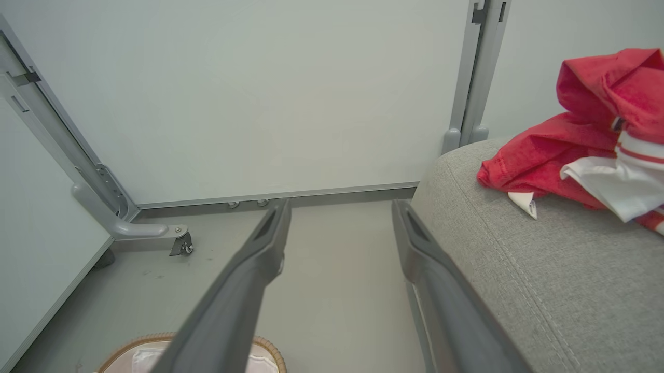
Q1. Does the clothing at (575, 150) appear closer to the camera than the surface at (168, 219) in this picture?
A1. Yes

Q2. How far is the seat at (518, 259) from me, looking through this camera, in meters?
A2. 0.226 m

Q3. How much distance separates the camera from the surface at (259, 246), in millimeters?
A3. 84 mm

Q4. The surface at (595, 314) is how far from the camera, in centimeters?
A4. 17.1 cm

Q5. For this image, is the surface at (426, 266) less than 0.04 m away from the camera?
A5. No

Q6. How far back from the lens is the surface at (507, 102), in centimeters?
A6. 59.4 cm

